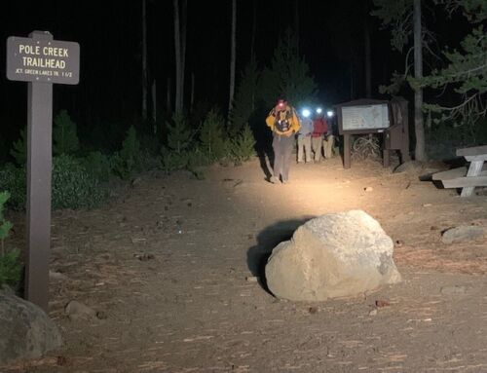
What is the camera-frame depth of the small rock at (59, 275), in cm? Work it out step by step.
Opposite edges: (48, 274), (67, 278)
Physical size parallel to the image plane ≈ 24.9 cm
Size in pixels = √((67 − 48)² + (278 − 274)²) = 19 px
Focal length ≈ 650 px
Depth = focal length × physical size ÷ size in pixels = 650 × 24.9 ÷ 19 = 851.8 cm
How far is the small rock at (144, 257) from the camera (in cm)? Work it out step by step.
Opposite edges: (135, 257), (154, 255)
Physical size parallel to the image plane ≈ 30.0 cm
Size in pixels = √((154 − 135)² + (257 − 255)²) = 19 px
Depth = focal length × physical size ÷ size in pixels = 650 × 30.0 ÷ 19 = 1026.3 cm
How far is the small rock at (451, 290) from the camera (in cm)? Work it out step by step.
Opposite edges: (440, 290), (466, 289)
Physical size parallel to the image plane ≈ 28.6 cm
Size in pixels = √((466 − 440)² + (290 − 289)²) = 26 px
Depth = focal length × physical size ÷ size in pixels = 650 × 28.6 ÷ 26 = 715.0 cm
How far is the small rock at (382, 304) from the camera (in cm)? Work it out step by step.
Opposite edges: (375, 303), (391, 303)
Physical size parallel to the image plane ≈ 17.9 cm
Size in pixels = 391 − 375 = 16 px
Depth = focal length × physical size ÷ size in pixels = 650 × 17.9 ÷ 16 = 727.2 cm
